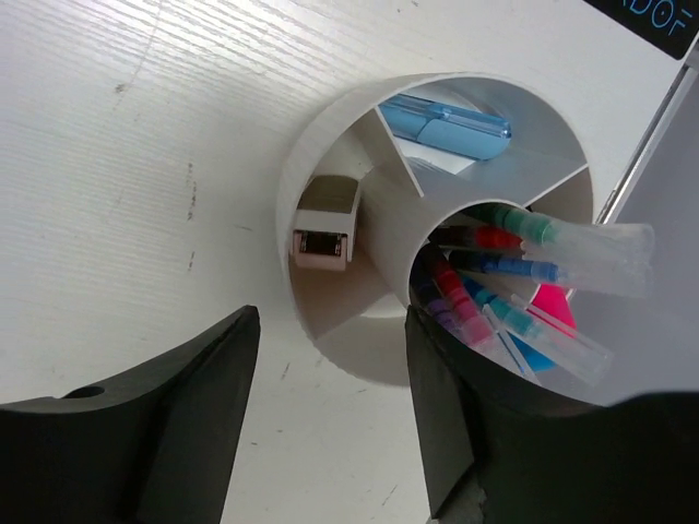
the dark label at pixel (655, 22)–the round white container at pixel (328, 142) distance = 0.26 m
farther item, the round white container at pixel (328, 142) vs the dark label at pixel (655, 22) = The dark label
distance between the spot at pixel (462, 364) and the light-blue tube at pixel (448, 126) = 0.15 m
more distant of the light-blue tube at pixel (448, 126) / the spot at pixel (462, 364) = The light-blue tube at pixel (448, 126)
